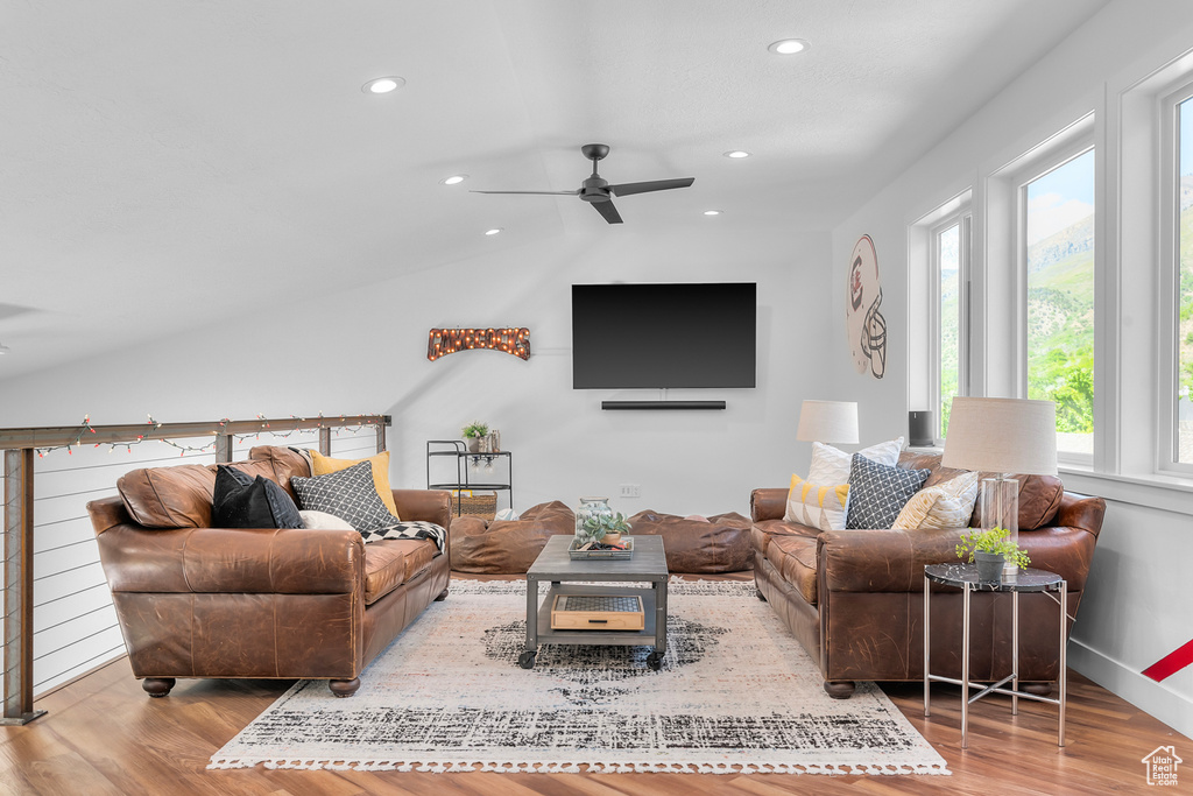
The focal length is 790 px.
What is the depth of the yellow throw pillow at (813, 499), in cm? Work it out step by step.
Endpoints: (786, 500), (846, 510)
Real size ~ 30.9 cm
Size in pixels = sqrt((846 - 786)**2 + (510 - 500)**2) = 61 px
Depth = focal length * real size / size in pixels = 790 * 30.9 / 61 = 400.2 cm
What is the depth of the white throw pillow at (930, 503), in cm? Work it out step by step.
Endpoints: (896, 518), (971, 516)
Real size ~ 28.7 cm
Size in pixels = sqrt((971 - 896)**2 + (518 - 516)**2) = 75 px
Depth = focal length * real size / size in pixels = 790 * 28.7 / 75 = 302.3 cm
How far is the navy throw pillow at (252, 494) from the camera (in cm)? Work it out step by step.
Endpoints: (212, 520), (303, 520)
Real size ~ 35.2 cm
Size in pixels = 303 - 212 = 91 px
Depth = focal length * real size / size in pixels = 790 * 35.2 / 91 = 305.6 cm
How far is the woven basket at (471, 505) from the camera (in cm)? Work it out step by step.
Endpoints: (451, 504), (496, 504)
Real size ~ 39.2 cm
Size in pixels = 496 - 451 = 45 px
Depth = focal length * real size / size in pixels = 790 * 39.2 / 45 = 688.2 cm
